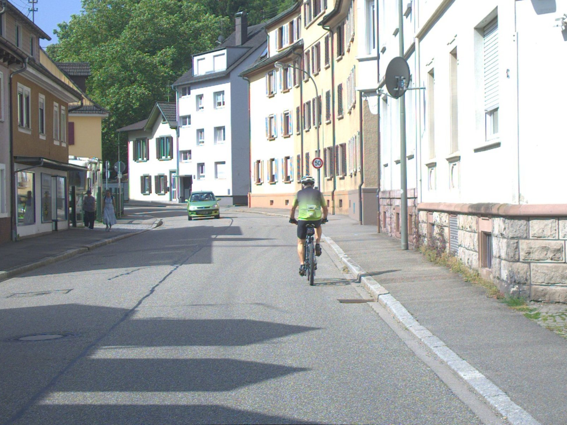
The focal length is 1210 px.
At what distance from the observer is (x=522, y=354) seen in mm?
11068

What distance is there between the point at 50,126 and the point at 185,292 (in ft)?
78.3

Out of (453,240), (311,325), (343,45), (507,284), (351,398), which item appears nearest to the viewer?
(351,398)

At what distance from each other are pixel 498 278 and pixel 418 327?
342cm

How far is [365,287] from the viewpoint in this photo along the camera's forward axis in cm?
1920

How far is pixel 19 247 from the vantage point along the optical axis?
3168 cm

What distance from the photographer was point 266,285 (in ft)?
64.3

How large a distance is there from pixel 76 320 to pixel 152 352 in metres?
3.39

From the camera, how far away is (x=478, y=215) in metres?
18.5

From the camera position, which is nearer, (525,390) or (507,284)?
(525,390)

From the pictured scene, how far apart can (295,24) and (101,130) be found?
15371 millimetres

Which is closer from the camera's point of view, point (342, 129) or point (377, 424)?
point (377, 424)

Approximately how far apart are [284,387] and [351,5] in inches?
1835

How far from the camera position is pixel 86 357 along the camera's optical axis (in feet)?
36.3

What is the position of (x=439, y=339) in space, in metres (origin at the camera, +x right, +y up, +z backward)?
(1.57, -1.27, -12.23)

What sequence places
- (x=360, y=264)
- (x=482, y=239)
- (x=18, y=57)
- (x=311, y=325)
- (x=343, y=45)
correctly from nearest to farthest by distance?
(x=311, y=325) < (x=482, y=239) < (x=360, y=264) < (x=18, y=57) < (x=343, y=45)

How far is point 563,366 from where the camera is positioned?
400 inches

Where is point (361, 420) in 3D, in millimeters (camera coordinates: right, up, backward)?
(529, -1404, -8256)

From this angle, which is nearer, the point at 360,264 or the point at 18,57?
the point at 360,264

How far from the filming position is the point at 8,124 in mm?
33829

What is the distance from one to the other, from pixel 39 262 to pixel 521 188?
14635 millimetres

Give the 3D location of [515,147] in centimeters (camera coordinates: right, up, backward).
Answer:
(294, 82, -1543)

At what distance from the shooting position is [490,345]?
11689mm
